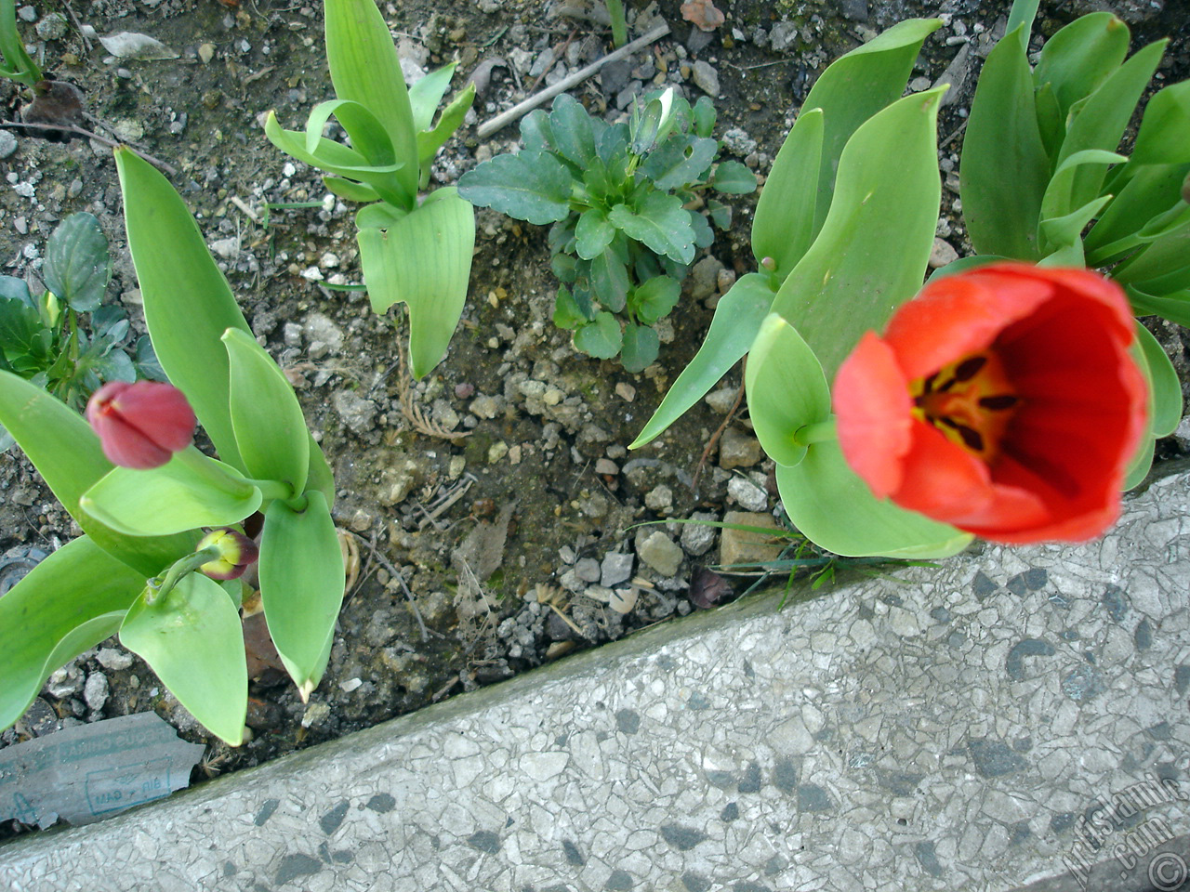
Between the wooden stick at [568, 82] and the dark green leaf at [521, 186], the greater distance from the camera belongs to the wooden stick.
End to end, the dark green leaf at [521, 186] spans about 4.8cm.
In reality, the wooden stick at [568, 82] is 0.6cm wide.
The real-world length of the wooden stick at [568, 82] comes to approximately 11.6cm.
